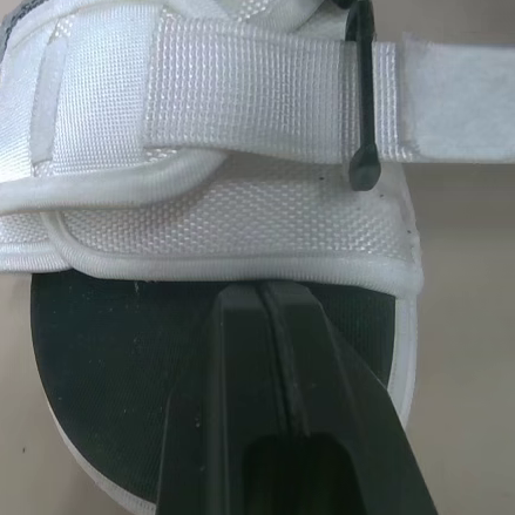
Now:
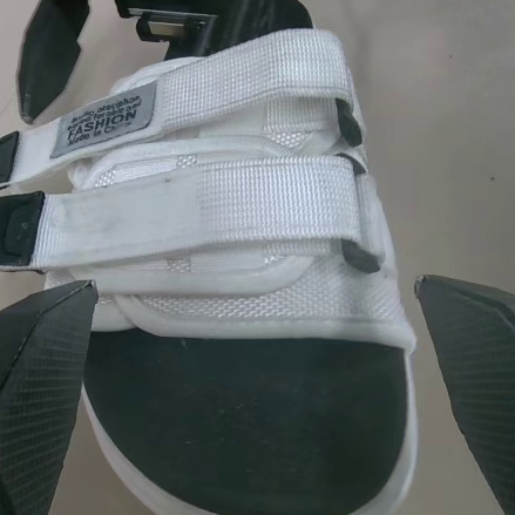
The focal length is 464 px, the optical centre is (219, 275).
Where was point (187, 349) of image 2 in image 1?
moved
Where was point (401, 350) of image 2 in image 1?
moved
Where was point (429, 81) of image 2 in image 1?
out of view
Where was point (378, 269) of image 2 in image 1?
moved
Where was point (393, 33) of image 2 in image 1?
out of view
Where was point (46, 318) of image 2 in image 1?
on the gripper
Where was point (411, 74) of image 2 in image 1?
out of view
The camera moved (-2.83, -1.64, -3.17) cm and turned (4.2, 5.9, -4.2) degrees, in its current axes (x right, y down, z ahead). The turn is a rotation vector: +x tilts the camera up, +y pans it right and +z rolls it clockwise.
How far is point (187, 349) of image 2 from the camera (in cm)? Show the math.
Same point in image 1: it moved, so can't triangulate
Estimated depth ≈ 11.7 cm
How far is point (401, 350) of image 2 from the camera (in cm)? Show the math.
Same point in image 1: it moved, so can't triangulate
Estimated depth ≈ 10.8 cm
